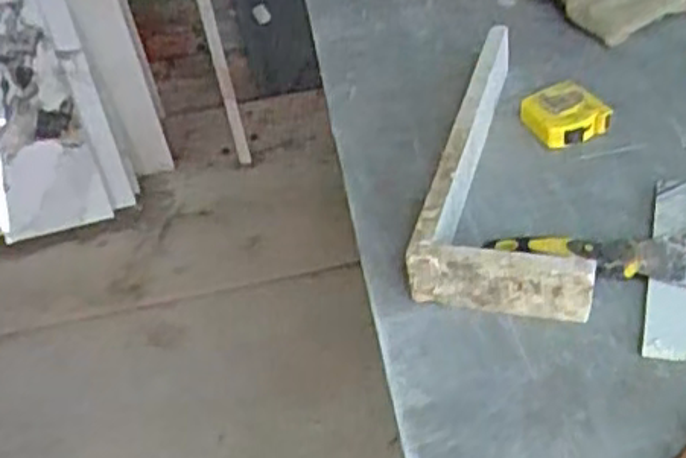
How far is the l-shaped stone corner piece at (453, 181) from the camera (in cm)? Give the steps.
Endpoints: (501, 25), (501, 313)
Actual span ≈ 21.5 cm
Span in pixels = 313 − 25 = 288 px
Focal length ≈ 870 px
Depth = focal length × actual span / span in pixels = 870 × 21.5 / 288 = 64.9 cm
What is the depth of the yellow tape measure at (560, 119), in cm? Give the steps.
Endpoints: (519, 113), (612, 113)
Actual span ≈ 7.6 cm
Span in pixels = 612 − 519 = 93 px
Depth = focal length × actual span / span in pixels = 870 × 7.6 / 93 = 71.1 cm
